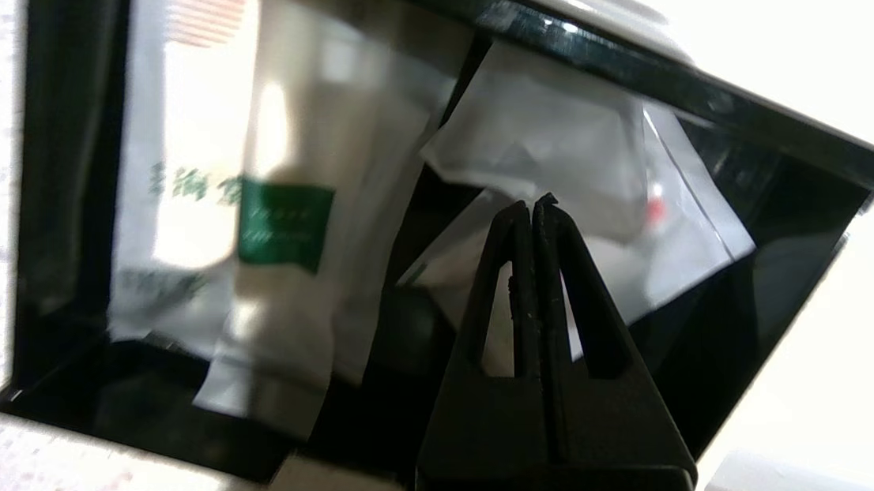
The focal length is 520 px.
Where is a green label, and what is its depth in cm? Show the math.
Location: (284, 225)
Edge pixels: (239, 218), (325, 231)
Size in the image = sqrt((325 - 239)**2 + (231 - 218)**2) = 87 px
Physical size ~ 2.4 cm
Distance = focal length * physical size / size in the image = 520 * 2.4 / 87 = 14.3 cm
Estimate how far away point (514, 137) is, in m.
0.15
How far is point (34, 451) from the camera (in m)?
0.21
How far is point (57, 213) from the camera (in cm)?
15.0
